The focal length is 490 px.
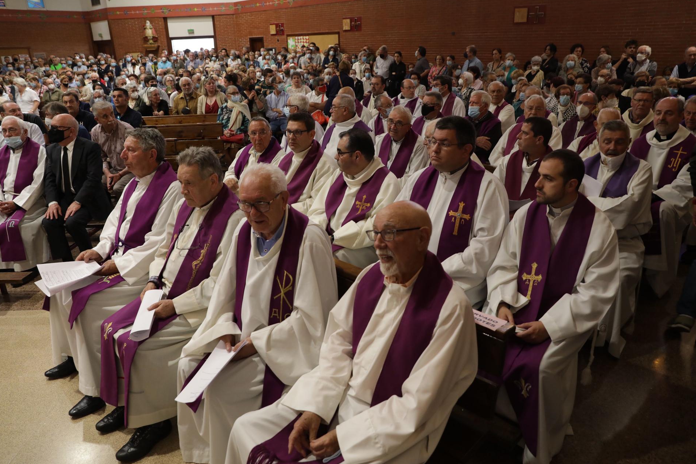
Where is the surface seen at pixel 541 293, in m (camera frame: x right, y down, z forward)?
(1.14, 0.36, 2.88)

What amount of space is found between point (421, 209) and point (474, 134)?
1604 mm

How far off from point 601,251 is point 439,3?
15.4 metres

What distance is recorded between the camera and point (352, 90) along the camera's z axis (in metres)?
7.98

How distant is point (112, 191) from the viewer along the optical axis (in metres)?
6.13

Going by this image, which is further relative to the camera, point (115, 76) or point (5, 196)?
point (115, 76)

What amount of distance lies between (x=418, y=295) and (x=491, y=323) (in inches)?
17.7

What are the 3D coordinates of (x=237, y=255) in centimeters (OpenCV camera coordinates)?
(-63, 13, 282)

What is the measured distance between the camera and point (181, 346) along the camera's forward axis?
3114 mm

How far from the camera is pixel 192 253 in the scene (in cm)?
333

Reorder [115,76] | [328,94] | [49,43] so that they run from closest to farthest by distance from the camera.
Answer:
[328,94], [115,76], [49,43]

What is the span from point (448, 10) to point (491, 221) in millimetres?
14609

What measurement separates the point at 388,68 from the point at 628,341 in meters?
13.2

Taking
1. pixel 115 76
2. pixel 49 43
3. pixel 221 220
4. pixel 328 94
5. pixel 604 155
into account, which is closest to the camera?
pixel 221 220

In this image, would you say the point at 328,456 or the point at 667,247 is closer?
the point at 328,456

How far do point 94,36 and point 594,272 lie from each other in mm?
33194

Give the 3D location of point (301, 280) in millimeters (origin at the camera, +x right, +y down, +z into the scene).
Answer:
(-252, 259, 2642)

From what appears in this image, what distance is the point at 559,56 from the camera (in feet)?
43.5

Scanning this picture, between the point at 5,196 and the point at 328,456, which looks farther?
the point at 5,196

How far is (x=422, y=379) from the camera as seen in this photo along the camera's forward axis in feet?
6.41

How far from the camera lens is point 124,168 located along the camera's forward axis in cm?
616

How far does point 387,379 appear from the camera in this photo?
2119 mm

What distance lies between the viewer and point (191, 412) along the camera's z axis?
2737 mm
